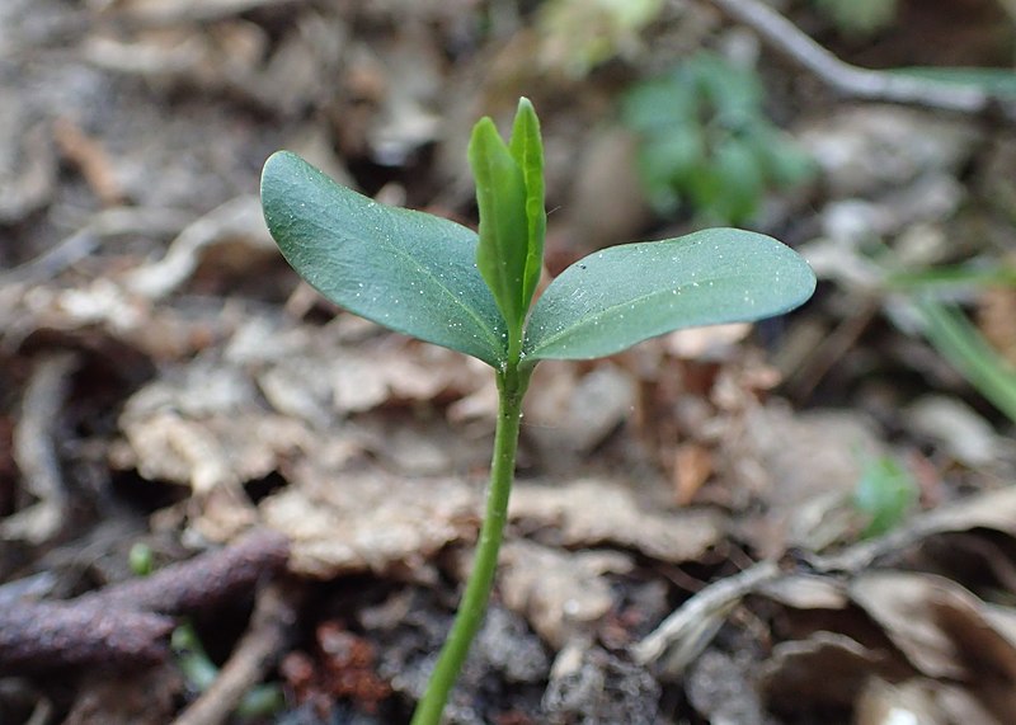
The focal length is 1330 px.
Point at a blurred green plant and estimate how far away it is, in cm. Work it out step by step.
Pixel: (709, 140)
Edges: (638, 84), (785, 188)
Size in the image = √((785 − 638)² + (188 − 84)²) = 180 px
Physical size ≈ 3.5 cm
Depth = focal length × physical size / size in the image = 1330 × 3.5 / 180 = 25.9 cm
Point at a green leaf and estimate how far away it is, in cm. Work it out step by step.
Pixel: (663, 292)
Edges: (528, 323), (803, 262)
Size in the image = √((803 − 528)² + (323 − 262)²) = 282 px
Physical size ≈ 2.5 cm
Depth = focal length × physical size / size in the image = 1330 × 2.5 / 282 = 11.8 cm
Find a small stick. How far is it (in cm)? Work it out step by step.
Pixel: (200, 578)
Edges: (75, 601), (288, 550)
Size in the image = √((288 − 75)² + (601 − 550)²) = 219 px
Physical size ≈ 2.5 cm
Depth = focal length × physical size / size in the image = 1330 × 2.5 / 219 = 15.2 cm
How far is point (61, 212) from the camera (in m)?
0.231
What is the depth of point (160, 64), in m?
0.265
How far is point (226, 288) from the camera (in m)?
0.220
